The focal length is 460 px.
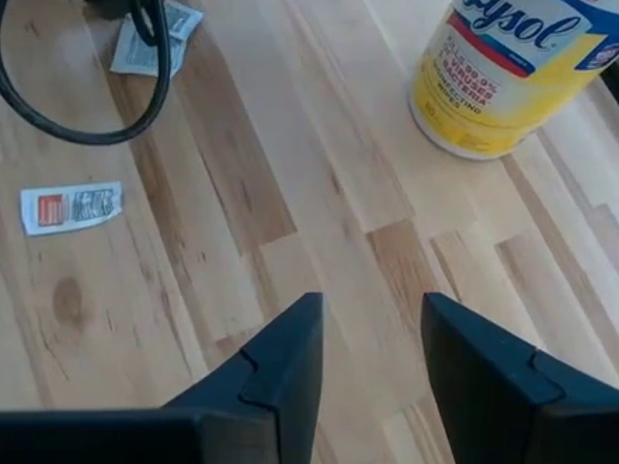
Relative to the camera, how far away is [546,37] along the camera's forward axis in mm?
229

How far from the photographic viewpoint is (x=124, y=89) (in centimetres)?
34.2

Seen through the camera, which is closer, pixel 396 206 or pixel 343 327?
pixel 343 327

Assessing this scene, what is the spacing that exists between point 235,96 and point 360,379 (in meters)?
0.227

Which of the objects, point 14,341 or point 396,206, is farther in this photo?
point 396,206

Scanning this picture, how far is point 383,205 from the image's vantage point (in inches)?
13.32

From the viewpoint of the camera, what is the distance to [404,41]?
387mm

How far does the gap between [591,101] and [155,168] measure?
375mm

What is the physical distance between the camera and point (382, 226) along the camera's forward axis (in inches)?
13.12

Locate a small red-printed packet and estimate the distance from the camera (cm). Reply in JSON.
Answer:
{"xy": [72, 206], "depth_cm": 31.1}

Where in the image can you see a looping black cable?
(83, 136)

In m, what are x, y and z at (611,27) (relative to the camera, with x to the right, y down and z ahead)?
(0.149, -0.101, 0.213)

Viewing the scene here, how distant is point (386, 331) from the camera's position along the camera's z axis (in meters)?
0.311

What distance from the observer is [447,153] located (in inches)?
14.09

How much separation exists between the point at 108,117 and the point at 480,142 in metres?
0.271

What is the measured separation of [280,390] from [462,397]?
0.037m

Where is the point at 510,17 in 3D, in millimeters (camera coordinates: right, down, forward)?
(107, -114, 234)

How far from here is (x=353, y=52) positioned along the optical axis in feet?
1.234

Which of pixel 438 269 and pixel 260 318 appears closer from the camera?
pixel 260 318
